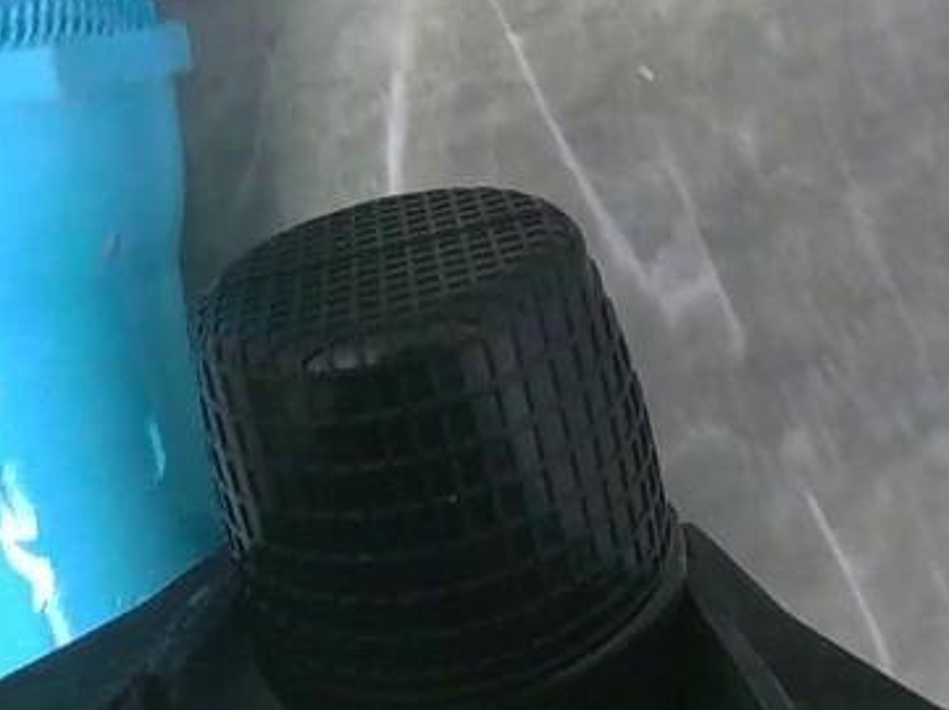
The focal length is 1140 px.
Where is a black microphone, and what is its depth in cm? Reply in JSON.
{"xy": [450, 521], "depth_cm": 9.4}
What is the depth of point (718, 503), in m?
0.171
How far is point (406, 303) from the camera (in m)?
0.095
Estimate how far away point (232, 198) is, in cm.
15.4
